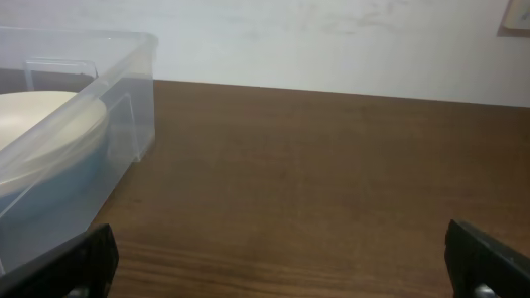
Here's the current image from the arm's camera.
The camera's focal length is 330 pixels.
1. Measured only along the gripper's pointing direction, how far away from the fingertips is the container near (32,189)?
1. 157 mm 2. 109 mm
2.
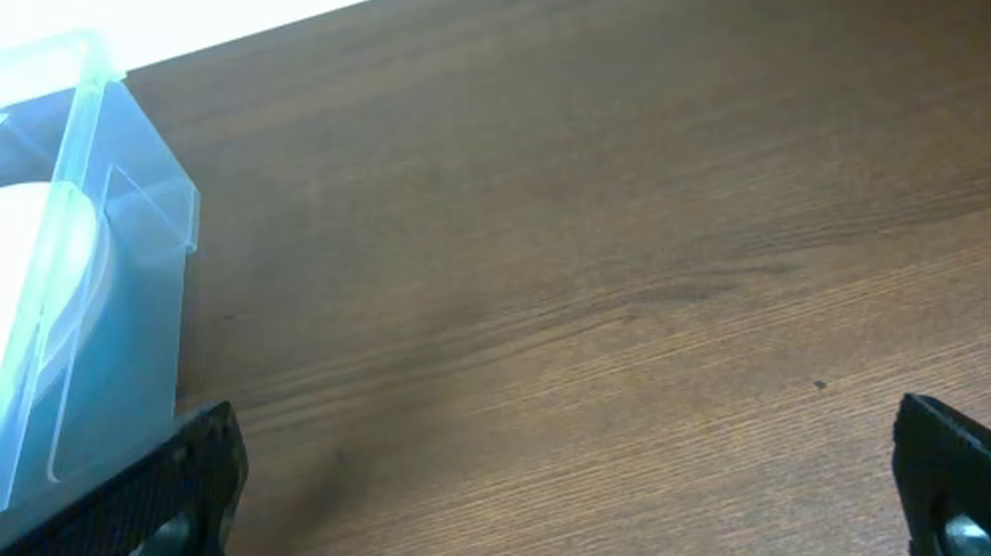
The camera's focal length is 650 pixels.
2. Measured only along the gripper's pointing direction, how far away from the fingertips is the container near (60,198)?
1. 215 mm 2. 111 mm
1.
